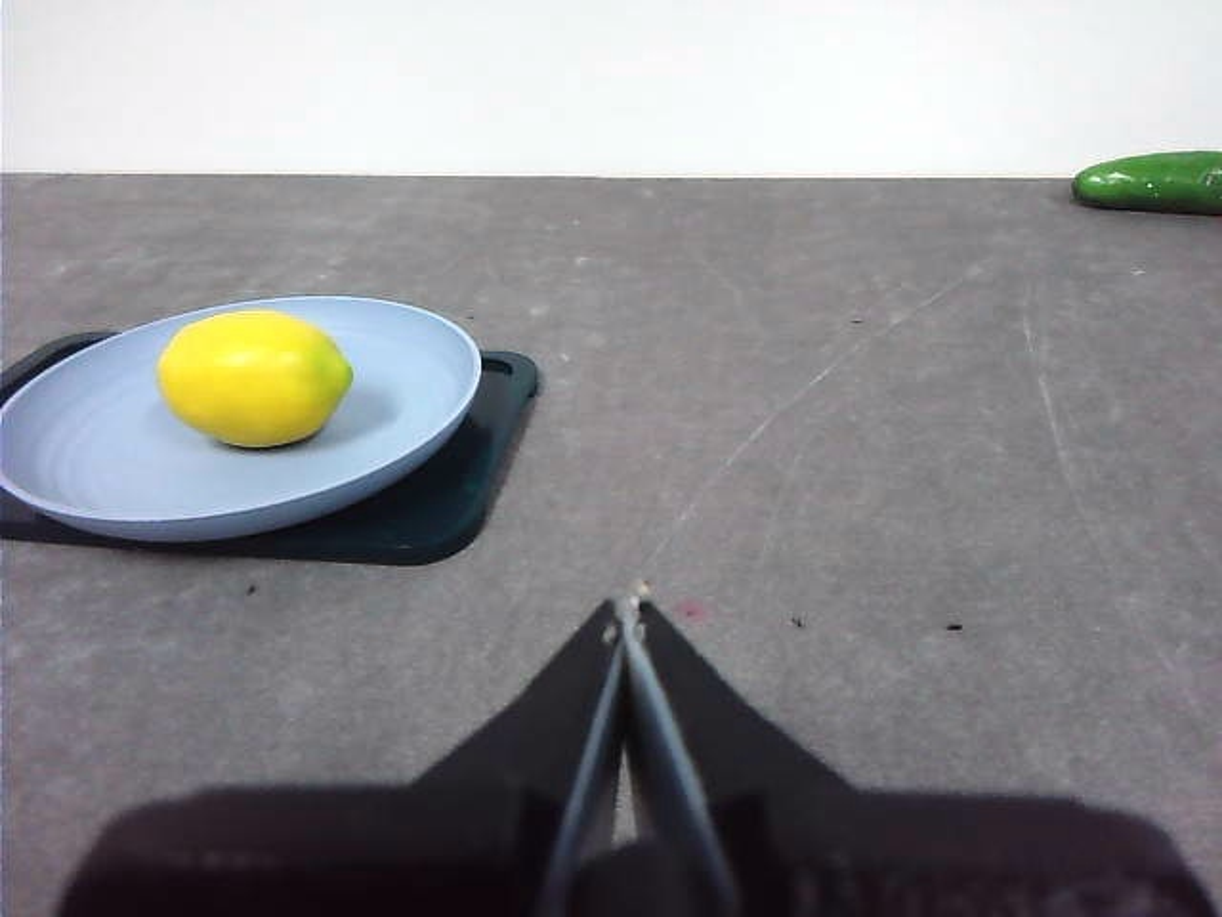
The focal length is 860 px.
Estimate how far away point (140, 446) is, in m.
0.376
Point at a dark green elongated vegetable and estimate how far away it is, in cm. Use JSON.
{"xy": [1150, 182], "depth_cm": 61.0}
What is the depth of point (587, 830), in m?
0.090
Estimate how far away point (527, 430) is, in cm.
40.3
